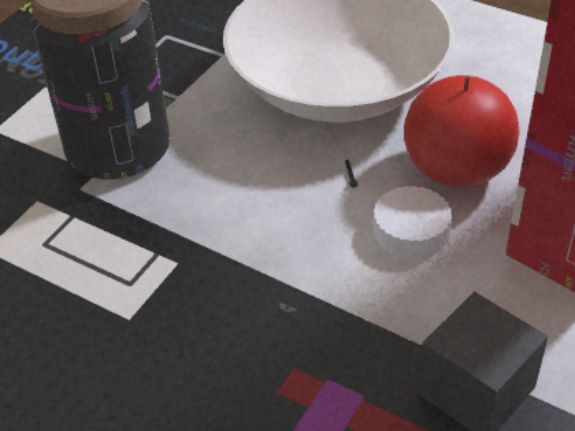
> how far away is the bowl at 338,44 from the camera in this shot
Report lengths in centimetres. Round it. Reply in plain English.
73 centimeters from the camera.
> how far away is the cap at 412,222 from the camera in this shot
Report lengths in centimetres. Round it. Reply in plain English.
58 centimeters from the camera.
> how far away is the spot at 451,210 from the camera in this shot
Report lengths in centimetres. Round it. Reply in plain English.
59 centimeters from the camera.
